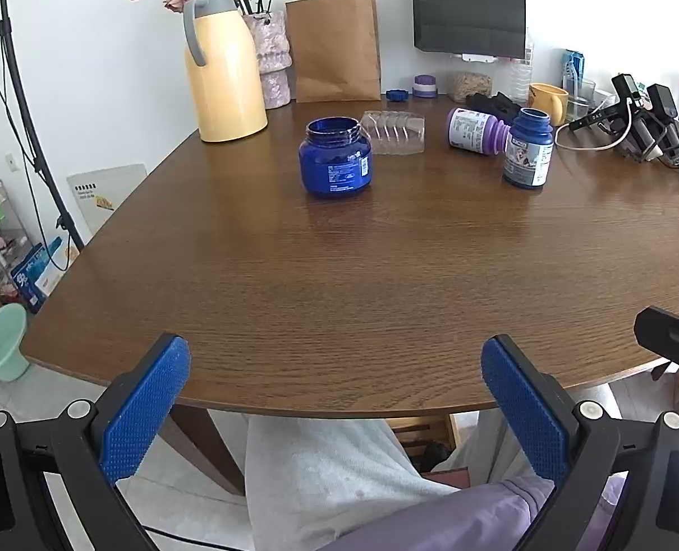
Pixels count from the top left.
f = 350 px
Say the depth of the yellow jug. Answer in inches. Answer in a sentence. If something is missing from the image, reply "None".
The camera is 19.7 inches from the yellow jug.
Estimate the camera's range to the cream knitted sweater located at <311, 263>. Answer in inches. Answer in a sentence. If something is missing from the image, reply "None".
None
Depth reading at the round wooden table located at <393, 283> in inches? Tell me briefly. If something is missing from the image, reply "None".
About 11.9 inches from the camera.
depth of the wide blue jar
Answer in inches. Answer in a sentence. If something is missing from the image, reply "None".
It's about 14.5 inches away.
Of the spot at pixel <166, 504> and the spot at pixel <374, 350>, which one is farther from the camera? Answer in a sentence.
The spot at pixel <166, 504> is the more distant one.
How much is the distance from the spot at pixel <54, 163> to the spot at pixel <77, 55> in inches? Tell me briefly.
Roughly 18.6 inches in a straight line.
